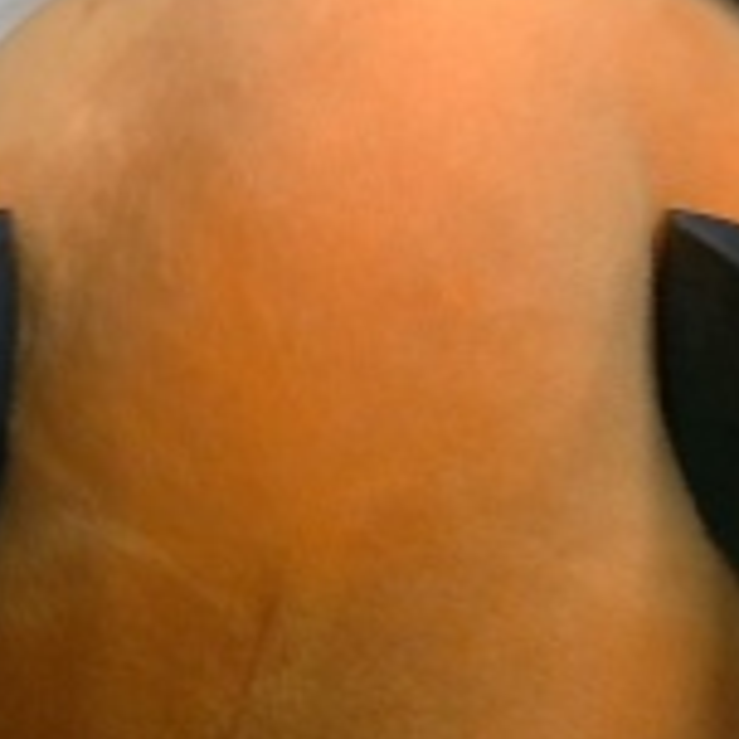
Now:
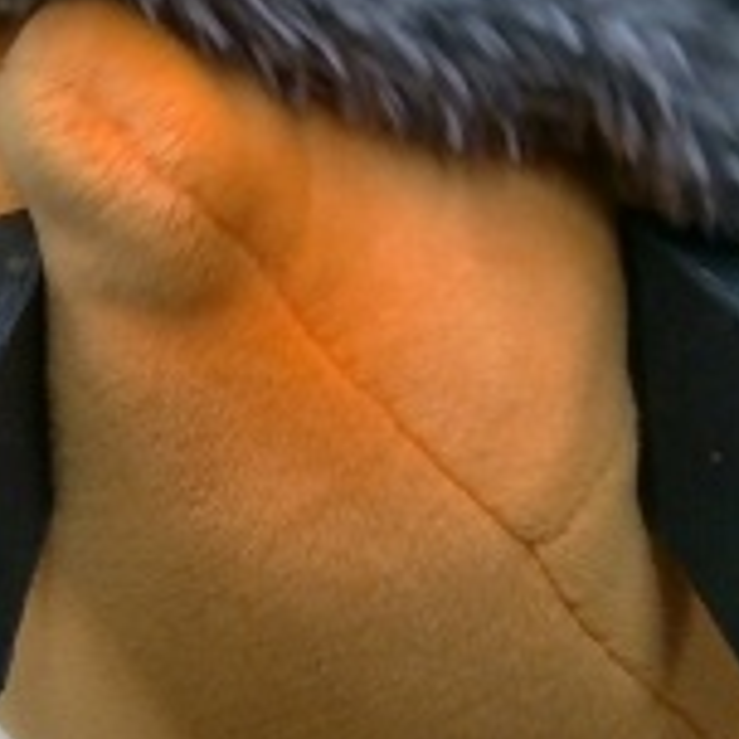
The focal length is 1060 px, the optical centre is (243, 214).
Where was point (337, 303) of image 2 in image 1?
moved
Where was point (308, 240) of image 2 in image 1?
moved
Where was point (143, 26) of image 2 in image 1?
moved
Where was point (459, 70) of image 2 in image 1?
moved
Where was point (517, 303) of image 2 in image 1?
moved
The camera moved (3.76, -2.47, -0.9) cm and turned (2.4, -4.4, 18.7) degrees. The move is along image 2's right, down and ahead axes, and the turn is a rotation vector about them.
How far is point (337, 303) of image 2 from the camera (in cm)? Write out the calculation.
Match in image 1: it moved, so can't triangulate
Depth ~ 7.6 cm
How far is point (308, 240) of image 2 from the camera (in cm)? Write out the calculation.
Match in image 1: it moved, so can't triangulate
Depth ~ 7.9 cm
